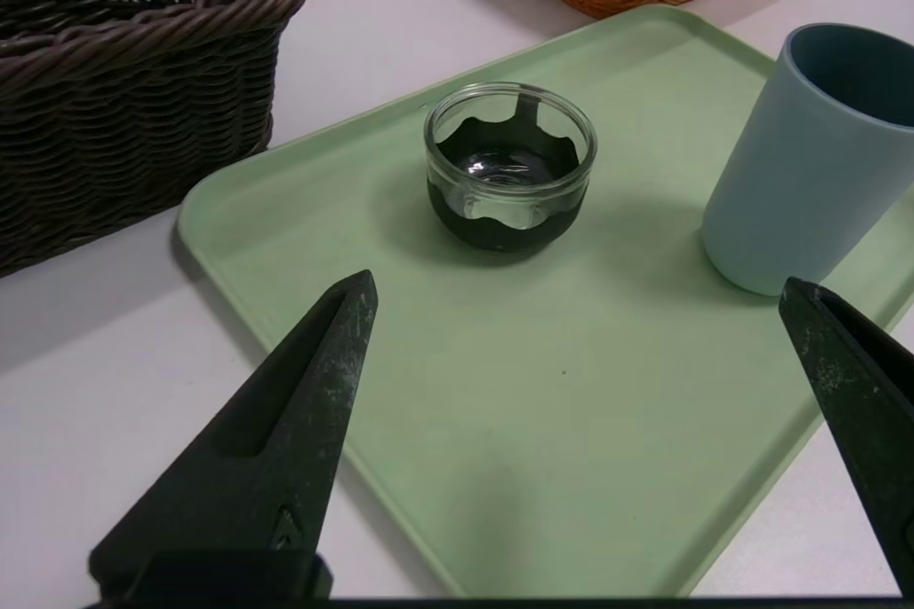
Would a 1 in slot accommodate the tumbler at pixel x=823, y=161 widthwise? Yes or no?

no

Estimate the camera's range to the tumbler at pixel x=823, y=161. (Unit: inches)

The tumbler at pixel x=823, y=161 sits about 7.9 in away.

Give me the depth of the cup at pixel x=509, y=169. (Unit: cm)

Maybe 27.7 cm.

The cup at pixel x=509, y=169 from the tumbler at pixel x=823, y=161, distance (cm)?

About 14.3 cm apart.

